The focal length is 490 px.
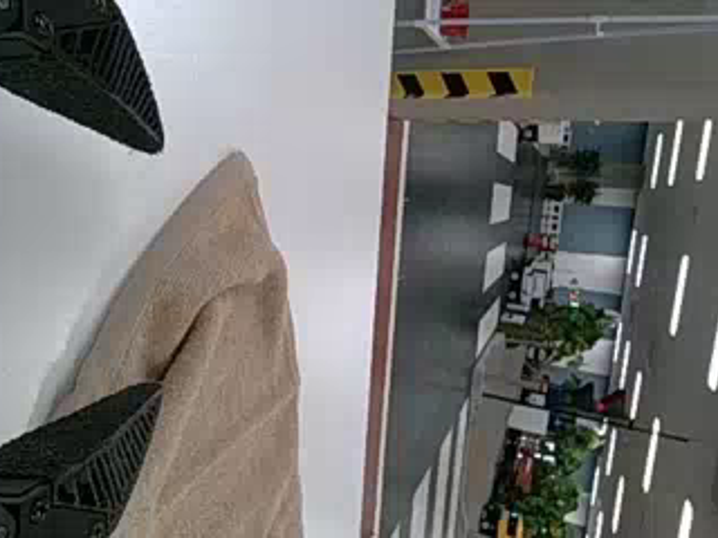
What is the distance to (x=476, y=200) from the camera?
5523 mm

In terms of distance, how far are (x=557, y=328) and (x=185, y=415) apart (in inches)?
373.23

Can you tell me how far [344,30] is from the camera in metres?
0.428

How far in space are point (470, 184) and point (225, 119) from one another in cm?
498.5

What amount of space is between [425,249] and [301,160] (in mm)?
3467

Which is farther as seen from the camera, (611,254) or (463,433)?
(611,254)

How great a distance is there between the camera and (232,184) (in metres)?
0.297

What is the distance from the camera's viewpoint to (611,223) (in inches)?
452.68

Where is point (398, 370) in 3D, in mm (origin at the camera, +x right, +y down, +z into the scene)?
(281, 736, 3517)

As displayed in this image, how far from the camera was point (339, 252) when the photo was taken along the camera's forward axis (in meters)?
0.471

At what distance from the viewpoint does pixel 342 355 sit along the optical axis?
503mm

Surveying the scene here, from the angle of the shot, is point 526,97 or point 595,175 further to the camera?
point 595,175

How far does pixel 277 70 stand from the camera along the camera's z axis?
34.4cm

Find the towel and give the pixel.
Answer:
(225,346)

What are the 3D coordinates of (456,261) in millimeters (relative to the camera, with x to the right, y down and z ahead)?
(978, -80, 4910)

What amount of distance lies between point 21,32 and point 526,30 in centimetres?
202.7

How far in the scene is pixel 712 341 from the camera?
231.89 inches
